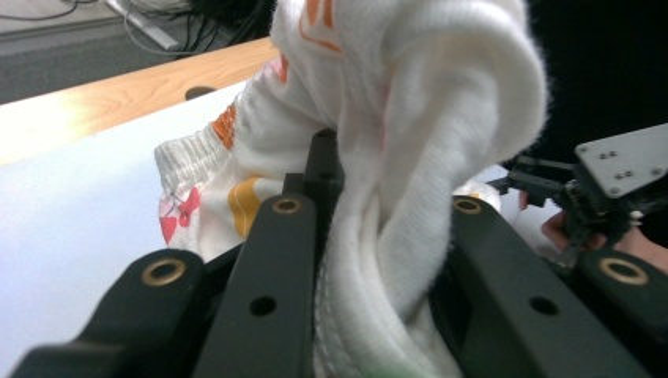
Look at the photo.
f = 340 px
**Question:** Distance of the cloth at x=410, y=158 from the lens?
**Answer:** In this image, the depth of the cloth at x=410, y=158 is roughly 0.072 m.

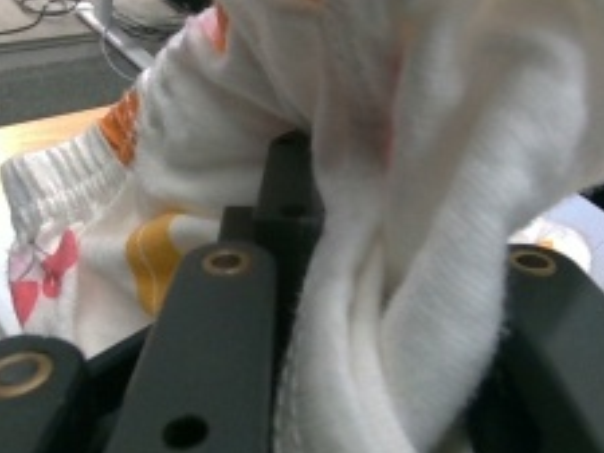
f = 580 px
**Question:** Distance of the cloth at x=436, y=180 from the lens?
**Answer:** In this image, the depth of the cloth at x=436, y=180 is roughly 0.072 m.

